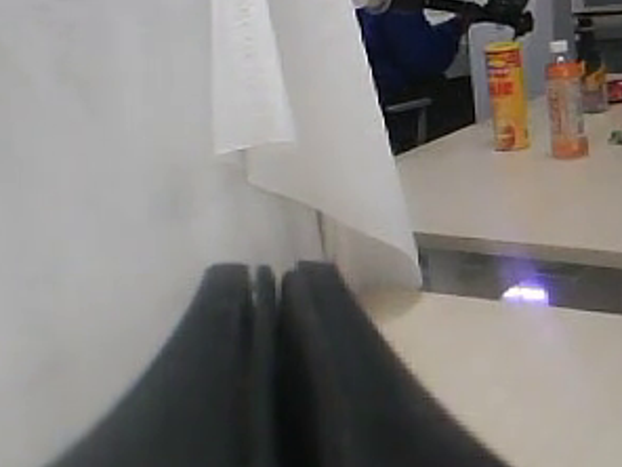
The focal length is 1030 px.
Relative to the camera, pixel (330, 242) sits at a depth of 1263 millimeters.
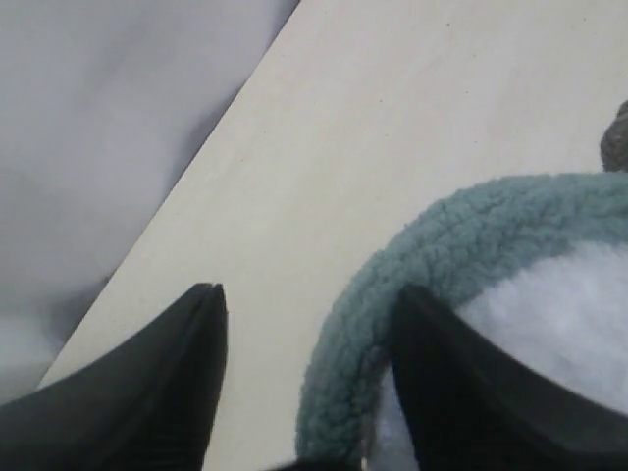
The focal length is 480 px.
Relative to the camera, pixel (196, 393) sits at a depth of 101 millimeters.
